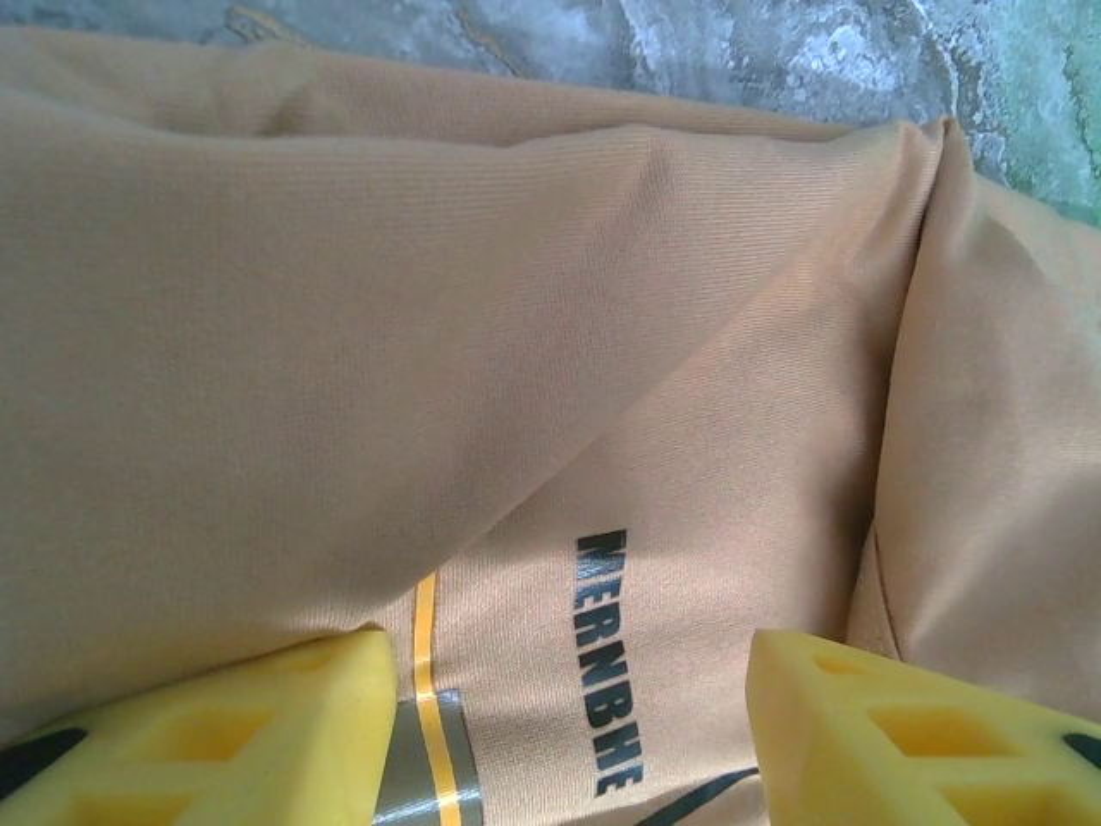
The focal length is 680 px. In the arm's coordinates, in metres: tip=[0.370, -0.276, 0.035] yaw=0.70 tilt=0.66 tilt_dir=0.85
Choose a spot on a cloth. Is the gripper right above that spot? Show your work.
Cloth: at (572, 388)
Going straight down, the gripper lands at: (541, 643)
Gap right in the image ~ 0.006 m
Gap up in the image ~ 0.037 m
Image right, in the arm's axes = (cos(yaw), sin(yaw)) = (cos(0.70), sin(0.70)) = (0.765, 0.644)
Image up, in the arm's axes = (-sin(yaw), cos(yaw)) = (-0.644, 0.765)
Move = gap right * image right + gap up * image up = 0.006 * (0.765, 0.644) + 0.037 * (-0.644, 0.765) = (-0.019, 0.032) m
Target = tip + move = (0.370, -0.276) + (-0.019, 0.032) = (0.351, -0.244) m
Length of the move = sqrt((-0.019)**2 + 0.032**2) = 0.037 m
Lined up (within 0.02 m)? 0.037 >= 0.02, so no
